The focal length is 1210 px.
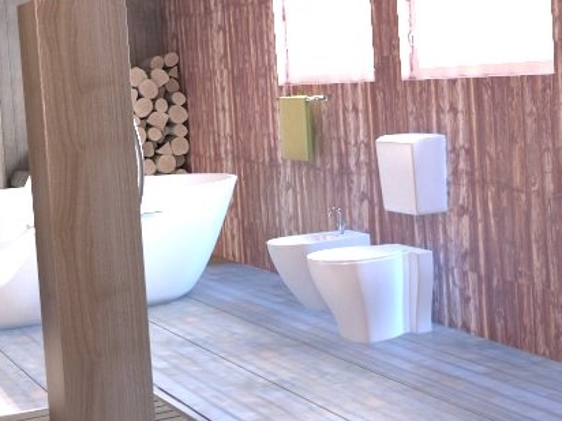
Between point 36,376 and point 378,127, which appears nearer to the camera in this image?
point 36,376

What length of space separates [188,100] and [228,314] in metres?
2.79

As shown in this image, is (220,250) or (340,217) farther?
(220,250)

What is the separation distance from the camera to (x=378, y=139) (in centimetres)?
574

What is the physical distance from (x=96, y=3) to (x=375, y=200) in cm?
298

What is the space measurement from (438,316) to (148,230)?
1.70 metres

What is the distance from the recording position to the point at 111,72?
138 inches

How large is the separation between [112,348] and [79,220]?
15.2 inches

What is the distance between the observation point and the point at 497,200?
5.15 metres

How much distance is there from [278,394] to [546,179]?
53.4 inches

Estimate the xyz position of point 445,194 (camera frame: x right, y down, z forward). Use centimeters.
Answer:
(76, -7, 553)

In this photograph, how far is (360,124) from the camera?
628 cm

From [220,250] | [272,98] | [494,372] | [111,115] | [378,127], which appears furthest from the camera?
[220,250]

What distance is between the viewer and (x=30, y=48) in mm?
3509

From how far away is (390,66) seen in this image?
591cm

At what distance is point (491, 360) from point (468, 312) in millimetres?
530

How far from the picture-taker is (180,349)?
564 centimetres

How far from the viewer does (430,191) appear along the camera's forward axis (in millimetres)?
5496

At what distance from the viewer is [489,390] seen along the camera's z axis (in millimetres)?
4525

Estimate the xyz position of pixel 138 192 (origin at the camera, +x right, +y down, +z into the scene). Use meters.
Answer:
(-0.41, -0.05, 3.56)

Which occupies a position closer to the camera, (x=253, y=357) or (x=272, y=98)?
(x=253, y=357)

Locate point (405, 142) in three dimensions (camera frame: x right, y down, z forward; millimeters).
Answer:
(568, -310, 5474)

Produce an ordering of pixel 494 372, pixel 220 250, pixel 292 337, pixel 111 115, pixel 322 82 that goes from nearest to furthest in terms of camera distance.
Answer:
pixel 111 115 → pixel 494 372 → pixel 292 337 → pixel 322 82 → pixel 220 250
